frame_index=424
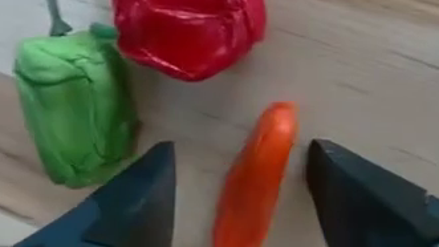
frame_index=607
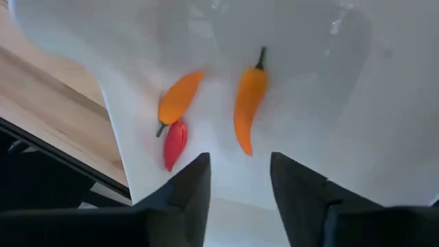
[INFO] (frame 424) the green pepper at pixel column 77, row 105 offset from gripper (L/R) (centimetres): left: 4
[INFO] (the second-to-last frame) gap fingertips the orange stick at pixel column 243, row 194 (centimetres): 1
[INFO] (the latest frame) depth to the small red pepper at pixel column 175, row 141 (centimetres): 18
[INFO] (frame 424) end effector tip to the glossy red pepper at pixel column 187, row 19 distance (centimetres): 4
